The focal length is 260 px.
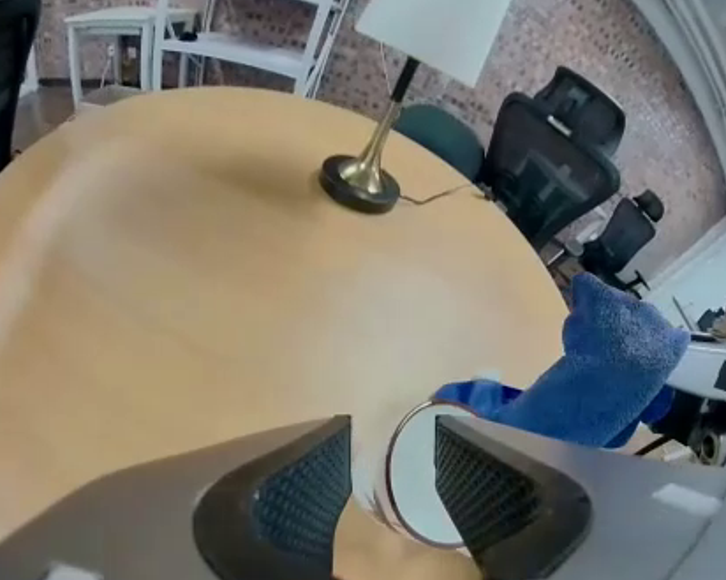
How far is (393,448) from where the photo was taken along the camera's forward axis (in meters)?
0.199

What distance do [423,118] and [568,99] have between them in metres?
0.569

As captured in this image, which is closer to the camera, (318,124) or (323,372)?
(323,372)

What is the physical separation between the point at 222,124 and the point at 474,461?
55.6cm

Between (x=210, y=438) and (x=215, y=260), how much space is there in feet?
0.542

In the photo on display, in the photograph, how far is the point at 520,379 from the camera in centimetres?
29.6

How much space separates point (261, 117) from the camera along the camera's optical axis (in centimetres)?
46.0

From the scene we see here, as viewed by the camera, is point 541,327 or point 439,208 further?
point 439,208

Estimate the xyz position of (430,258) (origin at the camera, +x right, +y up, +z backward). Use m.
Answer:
(0.098, 0.046, -0.374)

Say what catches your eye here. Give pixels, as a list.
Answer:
- white mug (422,485)

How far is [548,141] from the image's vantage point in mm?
709

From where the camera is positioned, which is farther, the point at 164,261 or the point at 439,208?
the point at 439,208

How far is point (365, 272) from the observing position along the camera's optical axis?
1.026 feet

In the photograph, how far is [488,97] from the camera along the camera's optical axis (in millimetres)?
1703

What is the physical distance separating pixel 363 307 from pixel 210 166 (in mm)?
288

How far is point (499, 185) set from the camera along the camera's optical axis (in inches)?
36.53

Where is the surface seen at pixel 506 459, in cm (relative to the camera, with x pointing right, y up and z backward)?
(3.7, -4.6, -5.8)

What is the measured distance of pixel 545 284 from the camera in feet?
1.531
